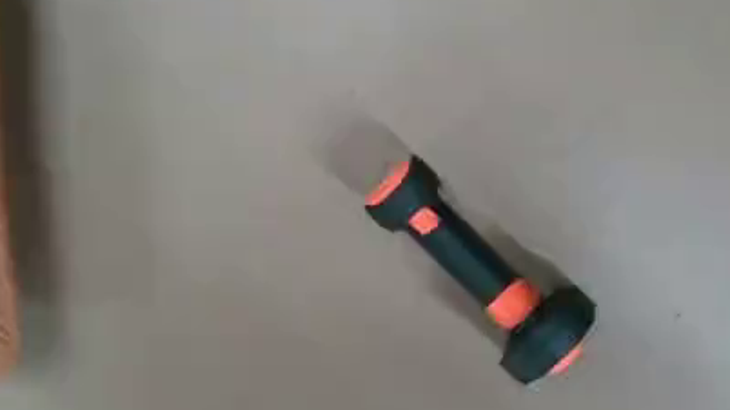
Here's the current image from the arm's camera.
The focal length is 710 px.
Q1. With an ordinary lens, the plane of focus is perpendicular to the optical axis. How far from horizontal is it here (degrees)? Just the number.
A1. 11

